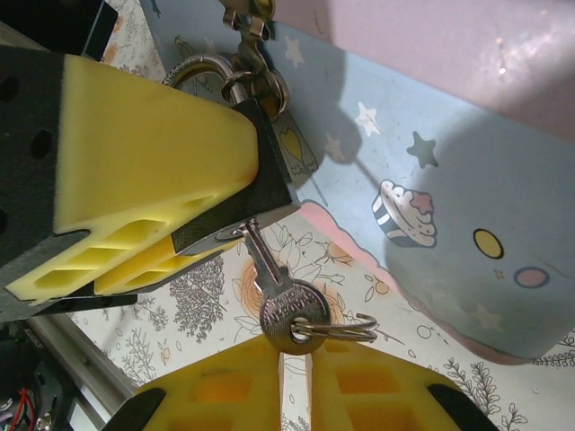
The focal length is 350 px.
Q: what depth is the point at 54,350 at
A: Around 13.6 inches
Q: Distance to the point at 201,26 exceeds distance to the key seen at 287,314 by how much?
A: Around 0.8 inches
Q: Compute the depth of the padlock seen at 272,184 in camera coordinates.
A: Around 3.0 inches
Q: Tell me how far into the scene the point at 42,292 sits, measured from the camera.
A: Around 3.1 inches
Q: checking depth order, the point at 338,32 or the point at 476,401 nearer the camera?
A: The point at 338,32
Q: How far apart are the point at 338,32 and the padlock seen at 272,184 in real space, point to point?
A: Around 1.3 inches
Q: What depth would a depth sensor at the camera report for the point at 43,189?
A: Around 2.4 inches
